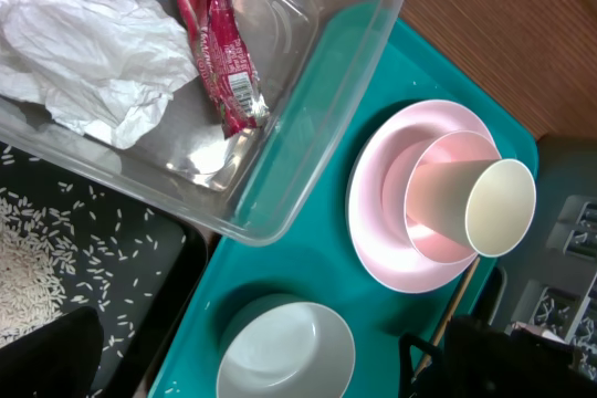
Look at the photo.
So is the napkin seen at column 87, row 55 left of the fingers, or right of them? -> The answer is left.
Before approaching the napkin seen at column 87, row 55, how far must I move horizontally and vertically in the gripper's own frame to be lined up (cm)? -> Go 10.4 cm left and 5.7 cm up.
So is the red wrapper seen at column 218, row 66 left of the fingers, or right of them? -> The answer is left.
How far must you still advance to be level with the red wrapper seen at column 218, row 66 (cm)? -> About 19.8 cm, forward only.
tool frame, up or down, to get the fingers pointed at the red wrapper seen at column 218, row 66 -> It's up.
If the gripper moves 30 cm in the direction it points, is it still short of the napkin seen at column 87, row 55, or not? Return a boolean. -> false
